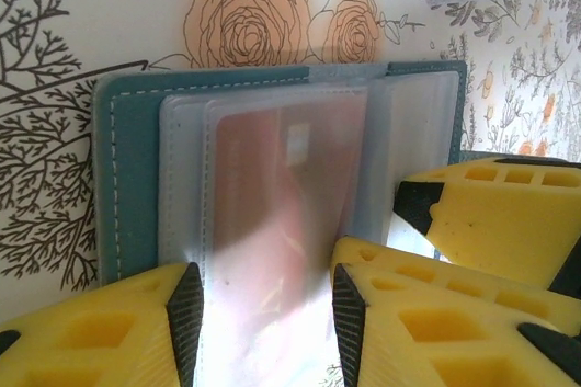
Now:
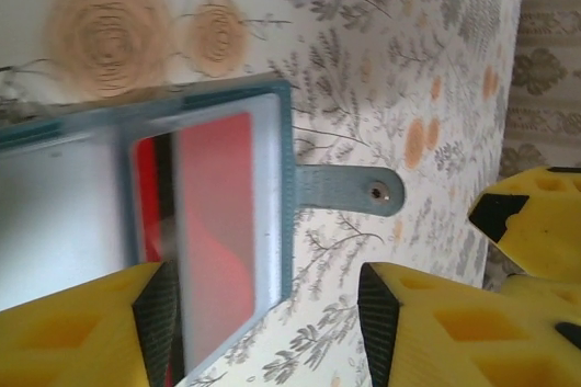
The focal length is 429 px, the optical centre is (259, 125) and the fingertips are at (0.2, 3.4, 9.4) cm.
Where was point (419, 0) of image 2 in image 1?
[547, 7]
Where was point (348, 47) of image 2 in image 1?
[474, 57]
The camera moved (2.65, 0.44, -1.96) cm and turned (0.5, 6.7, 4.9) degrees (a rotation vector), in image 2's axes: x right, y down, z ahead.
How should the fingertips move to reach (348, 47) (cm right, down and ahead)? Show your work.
Match in image 1: (474, 57)
Lens distortion: small
With the camera's turn undone = (474, 57) rotated by (-0.5, -6.7, -4.9) degrees = (408, 49)
Disparity in x = 408 − 348 = 60 px
Pixels from centre = 408 − 259 = 149 px
Depth = (focal length × move right − pixels from centre × move ahead) / disparity = (429 × 2.65 − 149 × (-1.96)) / 60 = (1136.85 − (-292.04)) / 60 = 1428.89 / 60 = 23.8 cm
Right of the camera = (x − centre x) × depth / focal length = (348 − 259) × 23.8 / 429 = 4.9 cm
Down from the camera = (y − centre y) × depth / focal length = (47 − 125) × 23.8 / 429 = -4.3 cm
From the fingertips = (right, down, depth) − fingertips = (4.9, -4.3, 23.8) − (0.2, 3.4, 9.4) = (4.7, -7.7, 14.4) cm
Between the fingers? no
